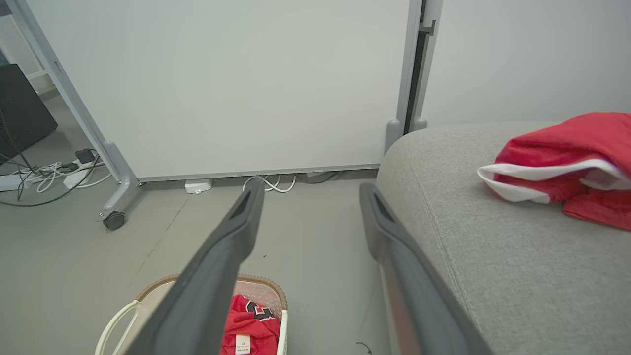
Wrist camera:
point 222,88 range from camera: 680 millimeters
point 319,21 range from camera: 577 millimeters
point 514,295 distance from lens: 199 millimeters
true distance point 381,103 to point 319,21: 274 millimeters
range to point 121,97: 699 millimeters
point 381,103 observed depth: 699 millimeters
